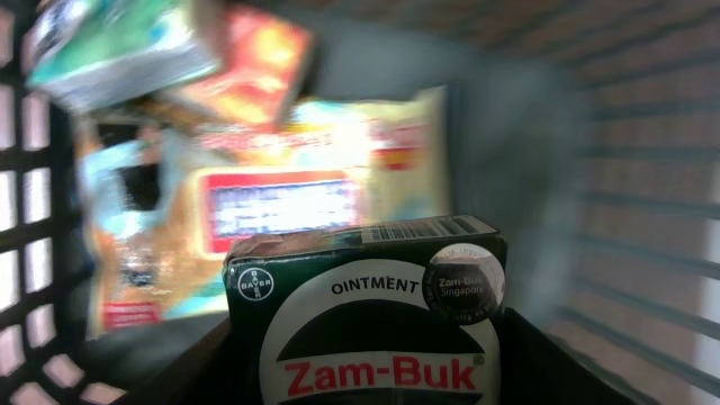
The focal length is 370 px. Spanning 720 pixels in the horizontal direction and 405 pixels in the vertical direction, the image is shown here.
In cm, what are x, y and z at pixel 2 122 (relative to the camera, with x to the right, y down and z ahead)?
(-15.2, -3.4, 15.3)

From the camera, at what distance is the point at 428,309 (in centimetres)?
6.9

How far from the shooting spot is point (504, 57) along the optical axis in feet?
0.861

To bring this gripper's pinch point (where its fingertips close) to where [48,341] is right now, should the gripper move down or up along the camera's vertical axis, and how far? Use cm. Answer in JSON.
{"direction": "down", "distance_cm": 3.8}

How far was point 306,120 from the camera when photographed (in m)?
0.212

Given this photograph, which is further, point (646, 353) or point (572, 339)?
point (572, 339)

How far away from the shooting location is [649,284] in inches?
10.00

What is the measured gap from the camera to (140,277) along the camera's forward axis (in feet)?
0.602

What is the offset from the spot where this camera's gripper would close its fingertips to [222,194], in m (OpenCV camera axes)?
(-0.075, -0.039, 0.102)

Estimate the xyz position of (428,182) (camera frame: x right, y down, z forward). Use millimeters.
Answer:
(41, -13, 232)

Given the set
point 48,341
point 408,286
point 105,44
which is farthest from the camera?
point 48,341

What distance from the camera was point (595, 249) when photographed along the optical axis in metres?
0.290

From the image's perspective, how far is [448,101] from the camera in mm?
267

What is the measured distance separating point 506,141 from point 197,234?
23.3cm

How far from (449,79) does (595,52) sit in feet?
0.317

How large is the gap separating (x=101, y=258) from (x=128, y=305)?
0.027 metres

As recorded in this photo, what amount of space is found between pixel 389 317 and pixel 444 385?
1.7 centimetres

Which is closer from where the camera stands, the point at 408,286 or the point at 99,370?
the point at 408,286

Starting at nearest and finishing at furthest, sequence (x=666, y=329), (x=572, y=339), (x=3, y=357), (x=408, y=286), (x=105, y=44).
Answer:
(x=408, y=286) < (x=105, y=44) < (x=3, y=357) < (x=666, y=329) < (x=572, y=339)

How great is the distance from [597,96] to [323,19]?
0.700 ft

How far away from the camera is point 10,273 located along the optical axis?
0.165m

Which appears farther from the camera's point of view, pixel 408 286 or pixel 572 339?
pixel 572 339

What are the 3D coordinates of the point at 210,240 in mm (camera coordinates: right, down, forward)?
(-81, 19, 193)

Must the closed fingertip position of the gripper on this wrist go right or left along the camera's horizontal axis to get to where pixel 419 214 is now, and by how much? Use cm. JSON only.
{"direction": "right", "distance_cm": 3.6}

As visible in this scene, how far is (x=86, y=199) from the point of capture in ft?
0.588

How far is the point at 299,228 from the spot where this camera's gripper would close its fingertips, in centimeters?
11.9

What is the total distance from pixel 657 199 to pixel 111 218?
336 millimetres
